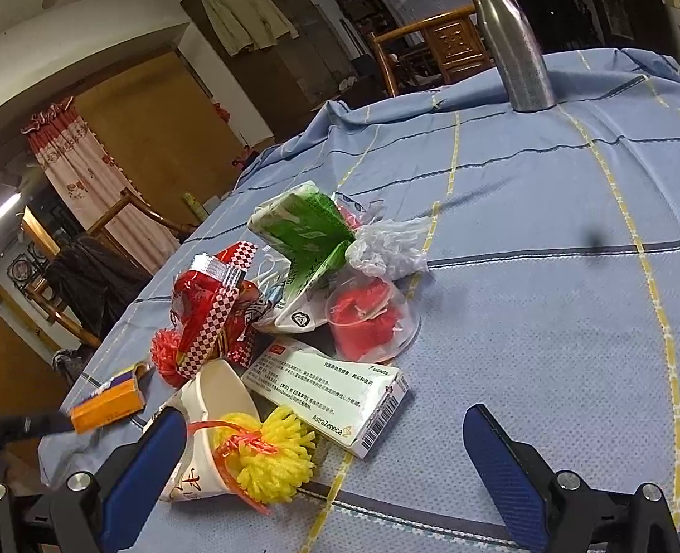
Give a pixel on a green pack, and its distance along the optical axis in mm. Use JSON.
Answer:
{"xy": [309, 234], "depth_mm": 229}

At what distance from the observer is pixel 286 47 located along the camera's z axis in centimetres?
209.5

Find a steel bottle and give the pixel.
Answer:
[520,39]

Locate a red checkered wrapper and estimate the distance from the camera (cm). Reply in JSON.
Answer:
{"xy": [214, 313], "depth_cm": 16.9}

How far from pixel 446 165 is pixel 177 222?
206.2 cm

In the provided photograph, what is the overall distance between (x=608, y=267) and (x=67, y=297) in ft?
4.018

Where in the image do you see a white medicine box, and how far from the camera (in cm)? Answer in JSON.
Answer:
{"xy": [331, 396], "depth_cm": 15.9}

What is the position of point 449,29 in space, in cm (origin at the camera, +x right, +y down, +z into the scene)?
(36.7, -83.4, 88.4)

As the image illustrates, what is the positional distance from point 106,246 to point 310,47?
232.0cm

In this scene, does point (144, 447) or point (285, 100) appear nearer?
point (144, 447)

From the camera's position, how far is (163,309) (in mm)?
438

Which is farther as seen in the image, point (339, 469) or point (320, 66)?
point (320, 66)

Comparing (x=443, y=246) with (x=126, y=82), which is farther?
(x=126, y=82)

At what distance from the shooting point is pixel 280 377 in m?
0.187

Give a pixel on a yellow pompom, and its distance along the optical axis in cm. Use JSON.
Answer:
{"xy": [278, 463], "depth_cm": 13.0}

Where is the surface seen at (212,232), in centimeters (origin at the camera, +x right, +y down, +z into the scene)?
(-23.4, -8.6, 60.4)

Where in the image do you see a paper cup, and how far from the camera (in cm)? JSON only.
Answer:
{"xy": [198, 455], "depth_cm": 14.8}

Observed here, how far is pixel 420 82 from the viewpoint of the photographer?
2933mm

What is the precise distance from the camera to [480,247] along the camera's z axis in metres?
0.224

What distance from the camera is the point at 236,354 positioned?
0.226 metres

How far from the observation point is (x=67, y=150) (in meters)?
1.388

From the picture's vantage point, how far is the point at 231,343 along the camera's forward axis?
222 mm

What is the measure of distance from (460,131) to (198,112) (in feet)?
8.017
